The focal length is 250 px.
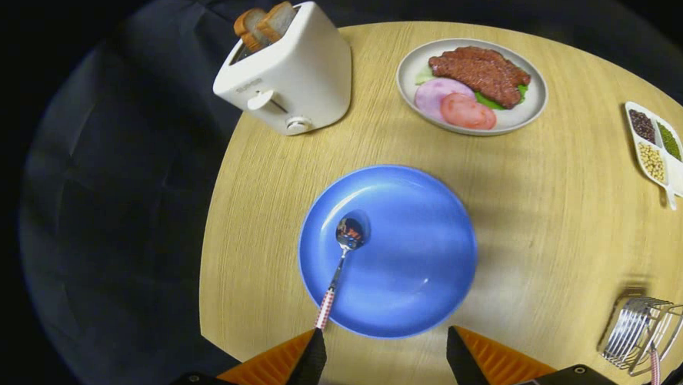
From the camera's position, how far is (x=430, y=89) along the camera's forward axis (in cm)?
29.5

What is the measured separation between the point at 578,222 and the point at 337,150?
0.324 meters

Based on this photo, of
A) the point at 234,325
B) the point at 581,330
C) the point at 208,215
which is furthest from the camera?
the point at 208,215

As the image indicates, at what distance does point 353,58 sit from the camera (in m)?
0.399

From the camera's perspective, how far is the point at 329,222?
1.005 feet

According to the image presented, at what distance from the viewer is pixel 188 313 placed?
612 mm

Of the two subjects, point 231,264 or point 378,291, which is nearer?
point 378,291

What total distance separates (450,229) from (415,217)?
4.2 centimetres

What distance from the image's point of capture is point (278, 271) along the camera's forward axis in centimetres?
33.4

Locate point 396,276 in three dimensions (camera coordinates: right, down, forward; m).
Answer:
(0.060, 0.106, 0.260)

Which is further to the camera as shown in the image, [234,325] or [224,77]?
[234,325]

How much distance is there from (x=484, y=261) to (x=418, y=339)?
0.131 meters

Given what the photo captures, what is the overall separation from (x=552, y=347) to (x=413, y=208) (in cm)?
26.5

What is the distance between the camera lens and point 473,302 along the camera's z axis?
22.1 cm

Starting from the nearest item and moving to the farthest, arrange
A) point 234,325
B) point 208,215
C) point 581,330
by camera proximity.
point 581,330
point 234,325
point 208,215

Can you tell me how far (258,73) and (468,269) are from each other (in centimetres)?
31.2

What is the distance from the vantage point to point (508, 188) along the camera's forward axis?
239 millimetres

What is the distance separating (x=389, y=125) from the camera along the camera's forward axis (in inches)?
12.78

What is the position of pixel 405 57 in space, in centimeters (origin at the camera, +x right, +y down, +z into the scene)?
(8.1, -23.3, 31.4)

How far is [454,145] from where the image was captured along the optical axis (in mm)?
281

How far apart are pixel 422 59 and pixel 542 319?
43.3 centimetres

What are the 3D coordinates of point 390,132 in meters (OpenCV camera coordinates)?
(0.061, -0.092, 0.321)
